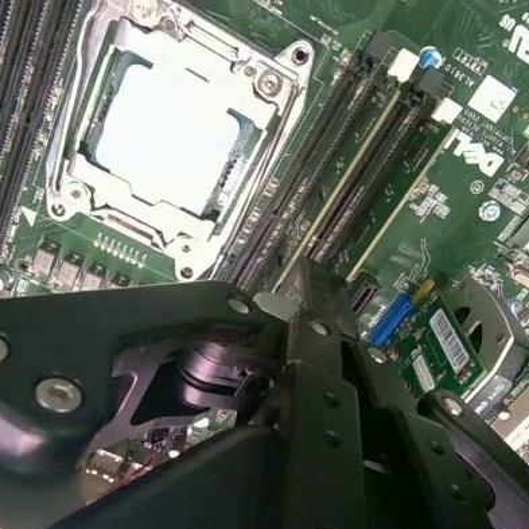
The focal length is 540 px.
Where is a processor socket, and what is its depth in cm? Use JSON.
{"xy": [179, 117], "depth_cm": 18.6}
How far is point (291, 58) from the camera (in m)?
0.182
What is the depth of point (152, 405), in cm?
10.4
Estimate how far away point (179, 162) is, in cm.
19.4
